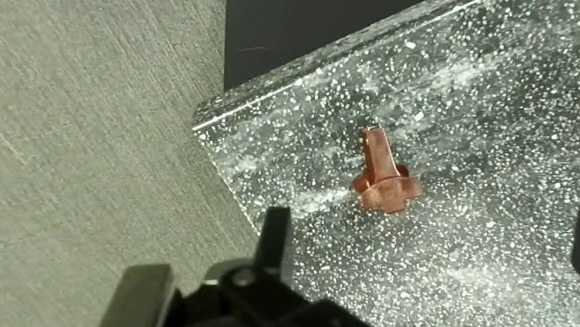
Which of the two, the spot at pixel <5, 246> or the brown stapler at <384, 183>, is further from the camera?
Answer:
spot at pixel <5, 246>
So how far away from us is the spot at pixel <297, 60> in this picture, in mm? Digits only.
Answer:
337
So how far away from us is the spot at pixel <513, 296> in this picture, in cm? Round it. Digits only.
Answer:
39
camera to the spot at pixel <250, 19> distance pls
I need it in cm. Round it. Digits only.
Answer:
52
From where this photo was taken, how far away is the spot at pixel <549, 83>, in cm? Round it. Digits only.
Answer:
32
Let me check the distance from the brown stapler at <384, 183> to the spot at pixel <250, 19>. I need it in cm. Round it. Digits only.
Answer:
28
